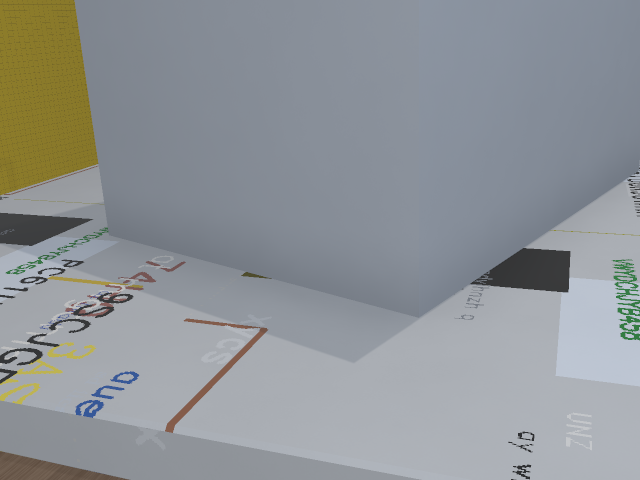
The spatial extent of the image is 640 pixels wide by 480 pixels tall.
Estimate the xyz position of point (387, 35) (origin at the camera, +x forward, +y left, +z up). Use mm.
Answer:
(303, -30, 91)

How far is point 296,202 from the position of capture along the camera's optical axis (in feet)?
1.200

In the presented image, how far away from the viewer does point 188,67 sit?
39.1 centimetres

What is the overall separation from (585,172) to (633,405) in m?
0.279

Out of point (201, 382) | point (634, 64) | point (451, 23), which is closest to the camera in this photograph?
point (201, 382)

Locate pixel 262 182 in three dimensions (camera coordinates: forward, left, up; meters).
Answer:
(0.378, 0.032, 0.032)

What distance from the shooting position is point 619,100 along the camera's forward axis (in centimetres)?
53.3

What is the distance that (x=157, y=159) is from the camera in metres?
0.433

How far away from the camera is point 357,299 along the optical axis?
0.357 m

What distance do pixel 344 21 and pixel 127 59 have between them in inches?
6.76

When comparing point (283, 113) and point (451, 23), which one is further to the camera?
point (283, 113)

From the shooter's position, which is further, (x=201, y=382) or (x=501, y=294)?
(x=501, y=294)

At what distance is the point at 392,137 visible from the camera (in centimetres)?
31.6

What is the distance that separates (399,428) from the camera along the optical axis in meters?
0.245

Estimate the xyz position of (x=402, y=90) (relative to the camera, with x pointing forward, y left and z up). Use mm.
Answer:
(306, -37, 67)

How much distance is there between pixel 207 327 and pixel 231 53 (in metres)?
0.148

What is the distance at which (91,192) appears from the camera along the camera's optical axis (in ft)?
2.052

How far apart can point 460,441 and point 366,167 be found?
0.471 feet

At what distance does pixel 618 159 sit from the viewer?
1.828ft

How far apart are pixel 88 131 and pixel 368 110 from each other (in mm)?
2797

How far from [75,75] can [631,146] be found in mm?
2632

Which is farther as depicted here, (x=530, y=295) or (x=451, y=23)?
(x=530, y=295)

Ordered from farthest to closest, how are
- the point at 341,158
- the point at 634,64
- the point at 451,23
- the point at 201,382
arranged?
the point at 634,64, the point at 341,158, the point at 451,23, the point at 201,382
